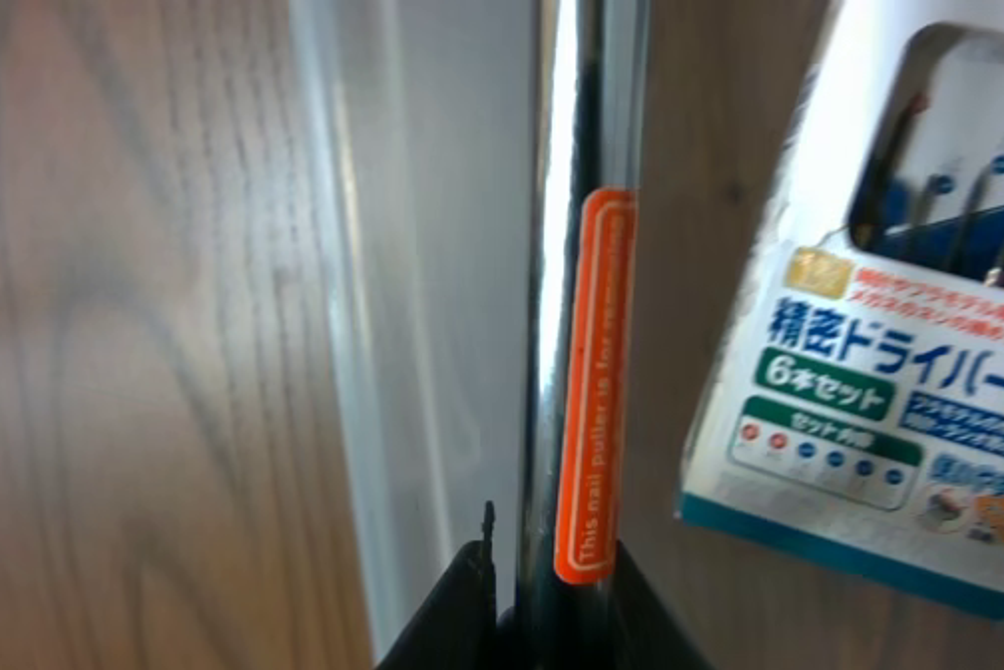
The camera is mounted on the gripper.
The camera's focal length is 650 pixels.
The estimated length of the orange label at (604, 278) is 4 centimeters.
The z-distance from the camera to the orange label at (604, 278) is 7 centimeters.
